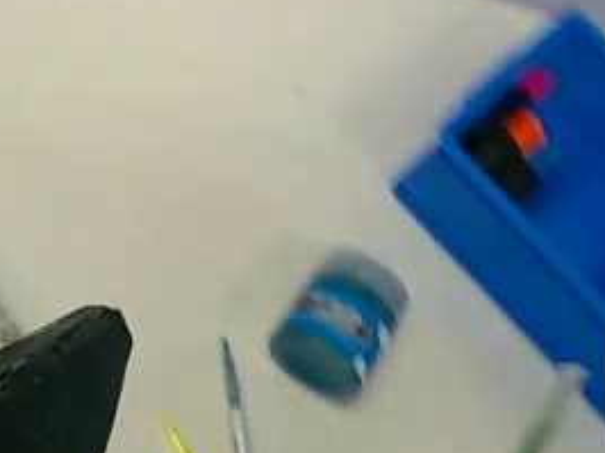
Has point x=217, y=256 got more than 17 inches of space between it and the camera? (Y/N)
Answer:
Y
Which of point x=551, y=5 and point x=19, y=445 is at the front, depth-wise?
Answer:
point x=19, y=445
Compute the depth of point x=30, y=151 in camera coordinates. Answer in inches. Leave out the unit.
Answer:
22
Along the viewing direction, how far away is point x=130, y=180 (inches)? Leave out the unit.
Answer:
23
